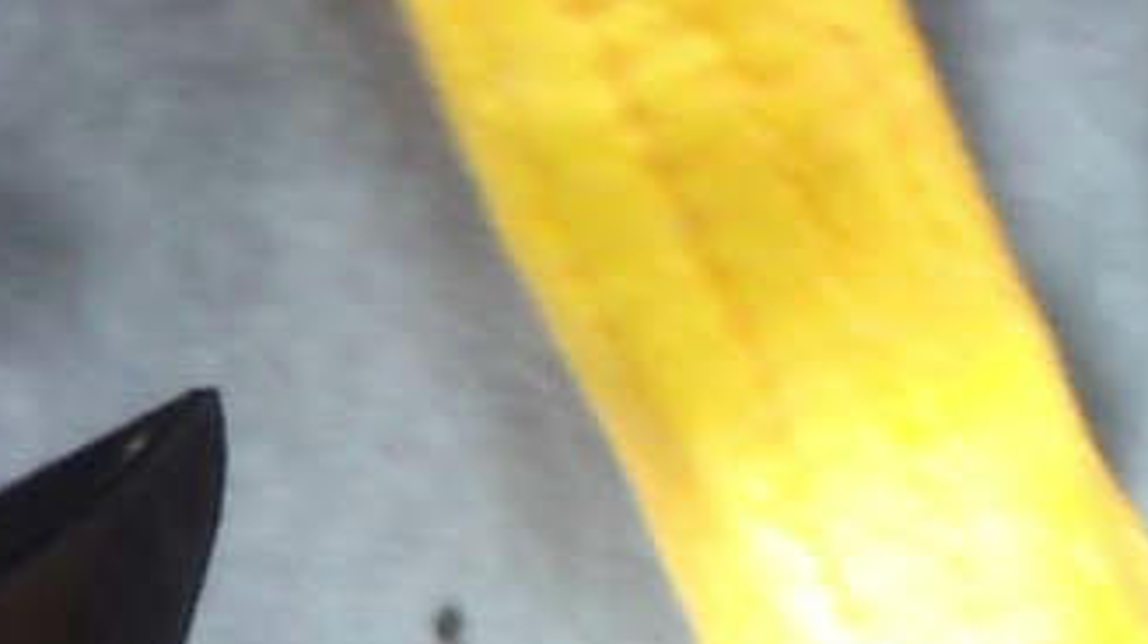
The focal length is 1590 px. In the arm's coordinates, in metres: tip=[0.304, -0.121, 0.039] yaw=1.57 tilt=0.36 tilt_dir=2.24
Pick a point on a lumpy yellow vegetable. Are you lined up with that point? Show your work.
Lumpy yellow vegetable: pixel (775, 428)
Going straight down, the gripper lands at: (763, 432)
Gap right in the image ≈ -0.002 m
Gap up in the image ≈ 0.004 m
Image right, in the arm's axes = (cos(yaw), sin(yaw)) = (cos(1.57), sin(1.57)) = (0.001, 1.000)
Image up, in the arm's axes = (-sin(yaw), cos(yaw)) = (-1.000, 0.001)
Move = gap right × image right + gap up × image up = -0.002 × (0.001, 1.000) + 0.004 × (-1.000, 0.001) = (-0.004, -0.002) m
Goal = tip + move = (0.304, -0.121) + (-0.004, -0.002) = (0.300, -0.123) m
Distance to move = √((-0.004)² + (-0.002)²) = 0.004 m
Lined up (within 0.02 m)? 0.004 < 0.02, so yes
